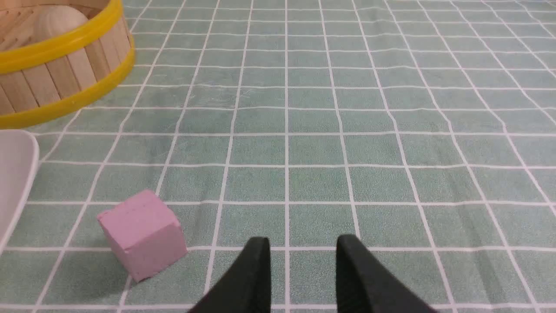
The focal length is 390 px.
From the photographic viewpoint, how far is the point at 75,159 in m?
0.319

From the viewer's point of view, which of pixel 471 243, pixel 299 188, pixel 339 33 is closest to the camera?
pixel 471 243

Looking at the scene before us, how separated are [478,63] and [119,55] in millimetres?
380

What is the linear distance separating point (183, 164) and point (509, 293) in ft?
0.791

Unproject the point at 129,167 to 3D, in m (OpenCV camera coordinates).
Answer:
(-0.124, 0.003, 0.312)

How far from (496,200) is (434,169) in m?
0.048

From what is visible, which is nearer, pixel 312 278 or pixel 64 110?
pixel 312 278

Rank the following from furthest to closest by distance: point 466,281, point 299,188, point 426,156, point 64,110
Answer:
point 64,110, point 426,156, point 299,188, point 466,281

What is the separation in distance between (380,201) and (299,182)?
6.2 centimetres

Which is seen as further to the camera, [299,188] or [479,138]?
[479,138]

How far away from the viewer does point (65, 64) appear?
34.2 cm

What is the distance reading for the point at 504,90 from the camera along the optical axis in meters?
0.394

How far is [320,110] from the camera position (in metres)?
0.370

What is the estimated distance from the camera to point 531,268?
24.5 cm

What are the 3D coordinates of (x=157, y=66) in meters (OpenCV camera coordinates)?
(-0.139, -0.105, 0.427)

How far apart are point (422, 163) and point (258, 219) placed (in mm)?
141

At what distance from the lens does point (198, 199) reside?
28.8cm

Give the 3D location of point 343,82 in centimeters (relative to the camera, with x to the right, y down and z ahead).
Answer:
(5.9, -8.3, 40.6)

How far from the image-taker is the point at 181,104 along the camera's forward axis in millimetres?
375

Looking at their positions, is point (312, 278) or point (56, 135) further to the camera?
point (56, 135)

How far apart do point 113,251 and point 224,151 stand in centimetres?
11.6

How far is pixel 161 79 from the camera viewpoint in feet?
1.341

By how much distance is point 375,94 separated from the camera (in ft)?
1.277
